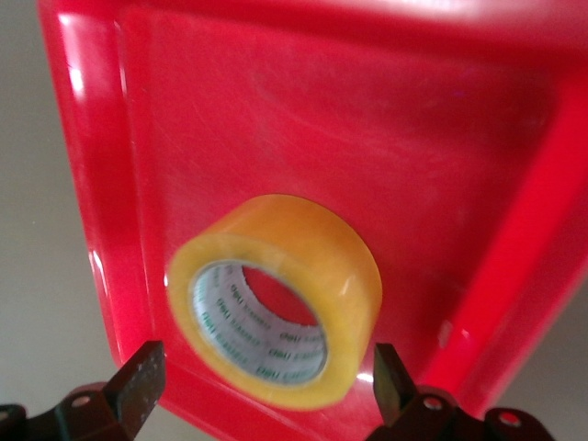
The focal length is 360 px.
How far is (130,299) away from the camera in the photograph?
287 millimetres

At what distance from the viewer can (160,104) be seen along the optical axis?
208mm

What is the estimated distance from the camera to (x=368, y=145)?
0.17 meters

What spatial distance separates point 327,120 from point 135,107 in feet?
0.41

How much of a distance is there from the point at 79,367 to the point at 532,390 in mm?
476

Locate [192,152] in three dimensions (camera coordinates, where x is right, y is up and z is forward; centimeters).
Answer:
(-6.2, 4.1, 21.3)

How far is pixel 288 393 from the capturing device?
19.3 centimetres

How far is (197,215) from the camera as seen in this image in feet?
0.77

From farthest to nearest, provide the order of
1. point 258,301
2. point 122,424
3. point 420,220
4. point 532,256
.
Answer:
point 258,301 → point 420,220 → point 532,256 → point 122,424

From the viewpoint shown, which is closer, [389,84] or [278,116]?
[389,84]

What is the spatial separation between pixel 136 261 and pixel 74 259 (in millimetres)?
99

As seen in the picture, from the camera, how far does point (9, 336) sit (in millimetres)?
493

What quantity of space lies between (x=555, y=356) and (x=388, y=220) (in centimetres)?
10.7

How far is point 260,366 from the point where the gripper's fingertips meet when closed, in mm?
54

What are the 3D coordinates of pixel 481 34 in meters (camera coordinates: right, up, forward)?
(0.063, 0.064, 0.120)

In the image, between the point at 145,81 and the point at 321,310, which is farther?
the point at 145,81

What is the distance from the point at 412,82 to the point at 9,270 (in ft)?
1.52

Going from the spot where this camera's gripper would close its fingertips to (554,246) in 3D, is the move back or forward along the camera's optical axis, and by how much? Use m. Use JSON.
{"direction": "back", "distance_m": 0.027}

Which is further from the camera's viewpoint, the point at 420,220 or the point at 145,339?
the point at 145,339

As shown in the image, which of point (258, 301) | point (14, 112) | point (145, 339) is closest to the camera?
point (258, 301)

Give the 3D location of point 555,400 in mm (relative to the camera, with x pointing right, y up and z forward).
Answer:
(137, -94, 186)

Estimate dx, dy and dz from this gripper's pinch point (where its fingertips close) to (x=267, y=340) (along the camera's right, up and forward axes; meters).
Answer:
(-0.007, -0.016, 0.062)

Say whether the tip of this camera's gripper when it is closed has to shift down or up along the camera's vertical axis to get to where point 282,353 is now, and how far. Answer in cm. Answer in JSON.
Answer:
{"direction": "down", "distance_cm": 2.1}

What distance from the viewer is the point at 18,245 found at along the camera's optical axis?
364 millimetres

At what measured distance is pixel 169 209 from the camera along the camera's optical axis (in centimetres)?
24.3

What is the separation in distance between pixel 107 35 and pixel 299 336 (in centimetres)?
20.8

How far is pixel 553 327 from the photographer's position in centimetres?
17.0
